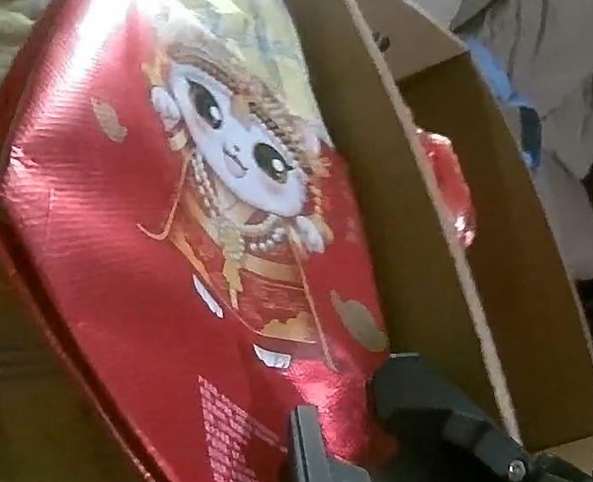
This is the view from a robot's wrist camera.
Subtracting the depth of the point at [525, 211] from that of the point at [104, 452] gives -12.2 inches.
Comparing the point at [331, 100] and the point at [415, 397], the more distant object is the point at [331, 100].
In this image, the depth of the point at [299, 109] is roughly 9.9 inches.
